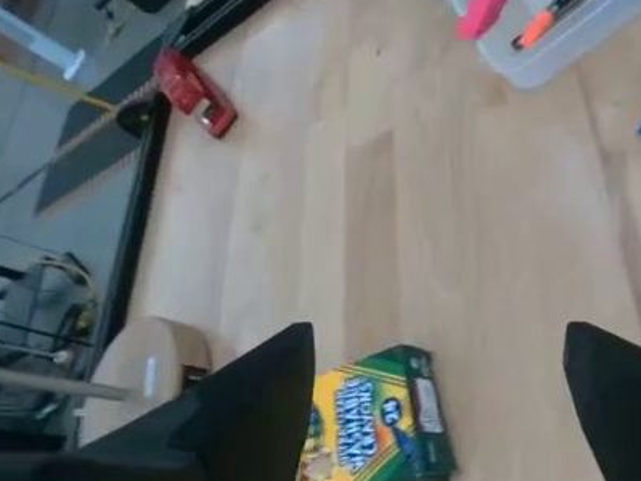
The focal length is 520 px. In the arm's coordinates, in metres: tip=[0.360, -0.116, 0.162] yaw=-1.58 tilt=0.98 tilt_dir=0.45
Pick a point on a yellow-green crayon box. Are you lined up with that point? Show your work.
Yellow-green crayon box: at (365, 430)
Where the gripper would land if it went straight down: (623, 446)
Gap right in the image: about -0.130 m
Gap up in the image: about 0.017 m
Image right, in the arm's axes = (cos(yaw), sin(yaw)) = (cos(-1.58), sin(-1.58)) = (-0.009, -1.000)
Image up, in the arm's axes = (-sin(yaw), cos(yaw)) = (1.000, -0.009)
Move = gap right * image right + gap up * image up = -0.130 * (-0.009, -1.000) + 0.017 * (1.000, -0.009) = (0.018, 0.130) m
Target = tip + move = (0.360, -0.116) + (0.018, 0.130) = (0.378, 0.014) m
Length of the move = sqrt(0.018^2 + 0.130^2) = 0.131 m
Lined up (within 0.02 m)? 0.131 >= 0.02, so no
